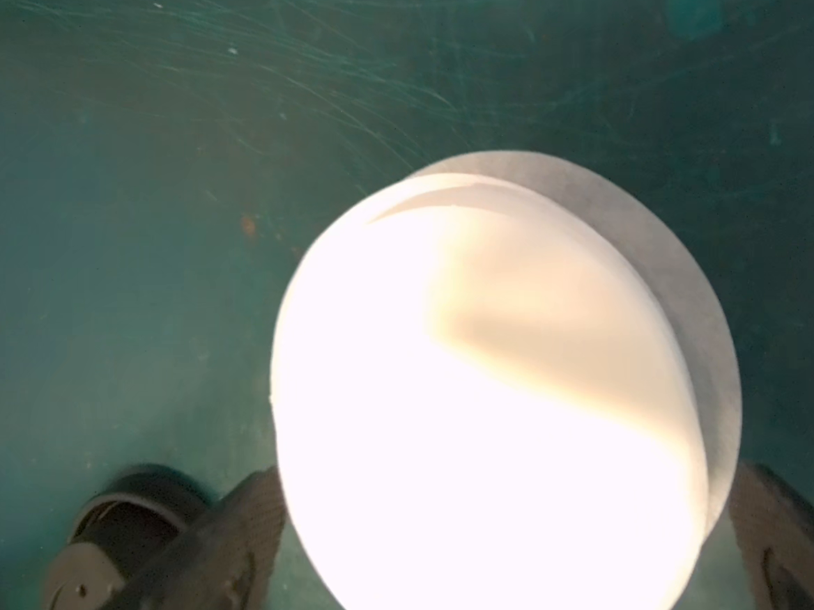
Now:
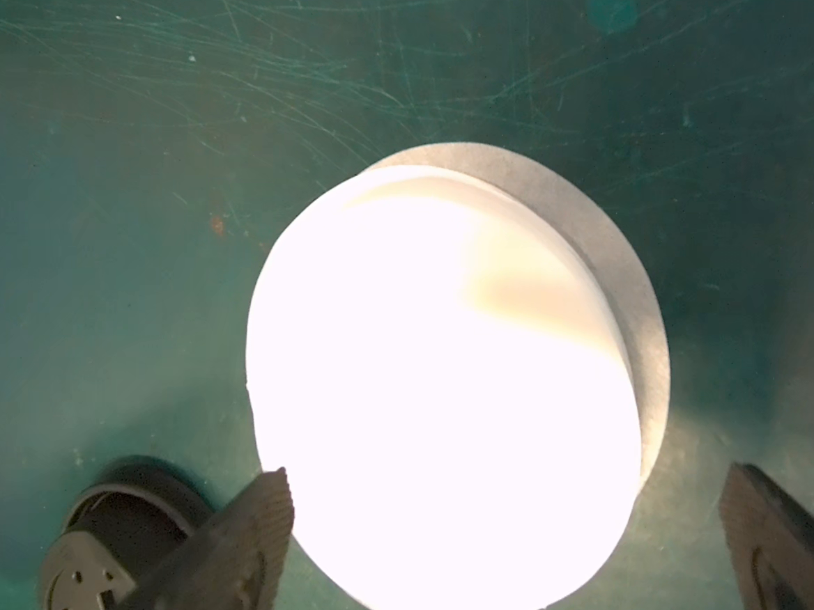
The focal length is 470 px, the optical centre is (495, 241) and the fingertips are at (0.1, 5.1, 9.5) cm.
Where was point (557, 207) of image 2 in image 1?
[622, 227]
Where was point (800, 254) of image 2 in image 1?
out of view
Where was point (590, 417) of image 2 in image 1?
[649, 462]
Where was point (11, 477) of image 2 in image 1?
[16, 477]
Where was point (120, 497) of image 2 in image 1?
[131, 508]
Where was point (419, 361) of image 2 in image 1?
[460, 388]
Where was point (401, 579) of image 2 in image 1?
out of view
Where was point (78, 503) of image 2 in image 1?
[85, 510]
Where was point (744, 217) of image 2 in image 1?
out of view
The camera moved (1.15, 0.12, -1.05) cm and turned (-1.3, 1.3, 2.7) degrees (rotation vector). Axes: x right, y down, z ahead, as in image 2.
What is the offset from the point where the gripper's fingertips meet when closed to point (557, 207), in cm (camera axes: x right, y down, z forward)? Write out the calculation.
Same point in image 1: (622, 227)
Lens distortion: small
With the camera's turn undone = (622, 227) rotated by (1.3, -1.3, -2.7) degrees = (610, 211)
Disparity in x = 610 - 557 = 53 px
Pixels from centre = 610 - 495 = 115 px
Depth = (focal length · move right - pixels from centre · move ahead) / disparity = (470 · 1.15 - 115 · (-1.05)) / 53 = (540.5 - (-120.75)) / 53 = 661.25 / 53 = 12.5 cm
Right of the camera = (x - centre x) · depth / focal length = (557 - 495) · 12.5 / 470 = 1.6 cm
Down from the camera = (y - centre y) · depth / focal length = (207 - 241) · 12.5 / 470 = -0.9 cm
Offset = (right, down, depth) - fingertips = (1.6, -0.9, 12.5) - (0.1, 5.1, 9.5) = (1.5, -6.0, 3.0) cm
Between the fingers? no
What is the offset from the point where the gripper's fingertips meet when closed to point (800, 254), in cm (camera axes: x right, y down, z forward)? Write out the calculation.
Same point in image 1: out of view, so can't triangulate
Depth by eye ≈ 11.4 cm
Right of the camera = (x - centre x) · depth / focal length = (800 - 495) · 11.4 / 470 = 7.4 cm
Down from the camera = (y - centre y) · depth / focal length = (254 - 241) · 11.4 / 470 = 0.3 cm
Offset = (right, down, depth) - fingertips = (7.4, 0.3, 11.4) - (0.1, 5.1, 9.5) = (7.3, -4.8, 1.9) cm
Between the fingers? no
